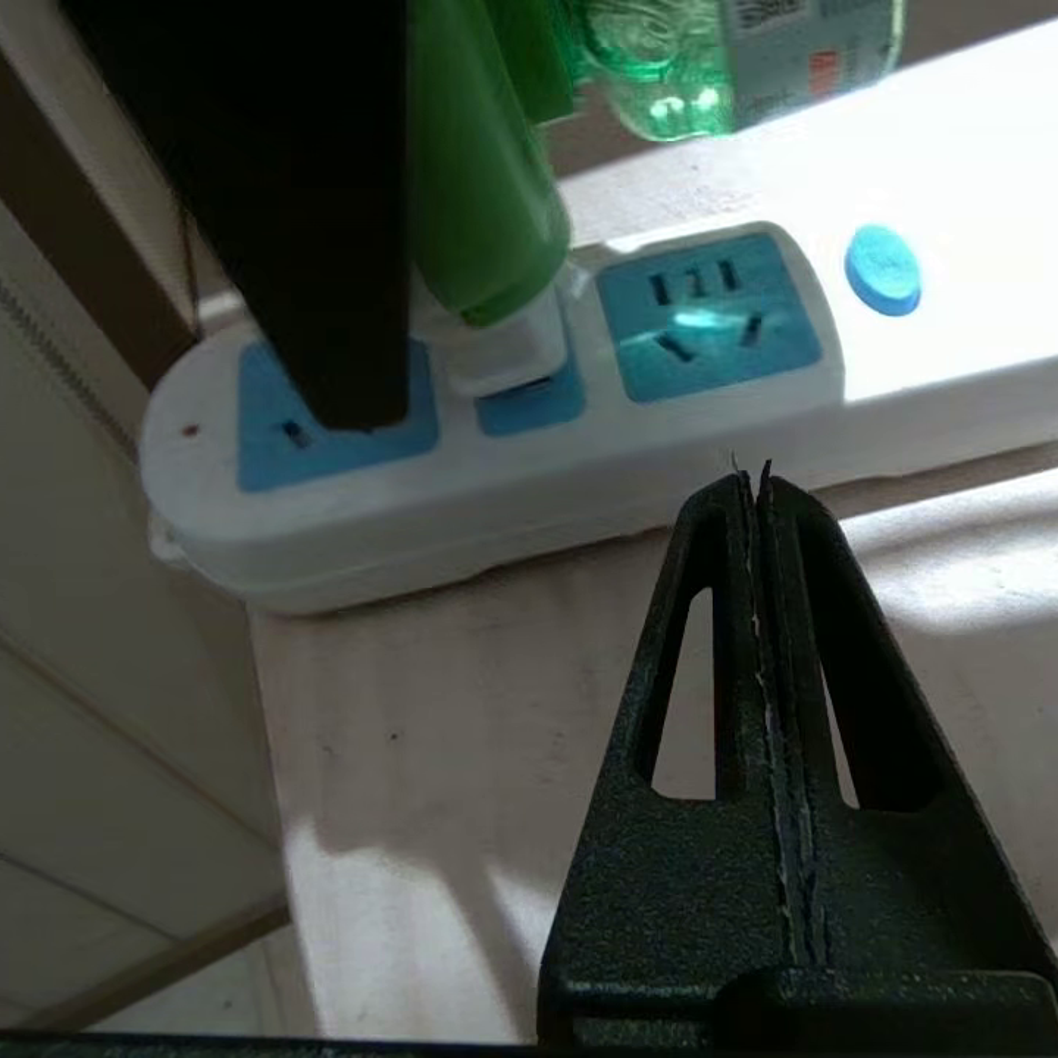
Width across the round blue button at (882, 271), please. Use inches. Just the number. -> 0.6
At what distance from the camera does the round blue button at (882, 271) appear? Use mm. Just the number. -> 195
